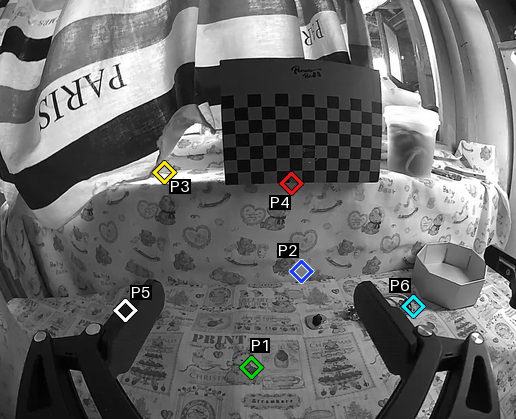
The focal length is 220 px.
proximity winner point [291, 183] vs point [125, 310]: Point [125, 310]
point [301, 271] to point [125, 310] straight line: 245 mm
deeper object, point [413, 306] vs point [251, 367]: Point [413, 306]
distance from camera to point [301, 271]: 287 mm
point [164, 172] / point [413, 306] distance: 392 mm
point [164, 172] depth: 311 mm
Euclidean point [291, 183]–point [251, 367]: 183 mm
